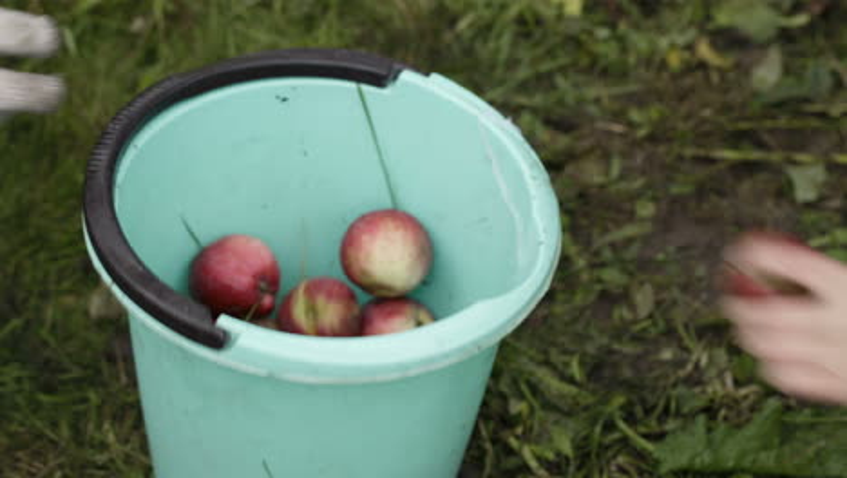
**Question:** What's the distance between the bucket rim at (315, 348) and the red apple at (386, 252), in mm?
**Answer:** Roughly 221 millimeters in a straight line.

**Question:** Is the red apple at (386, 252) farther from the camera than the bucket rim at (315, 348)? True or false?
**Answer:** True.

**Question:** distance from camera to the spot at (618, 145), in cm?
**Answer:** Roughly 141.2 centimeters from the viewpoint.

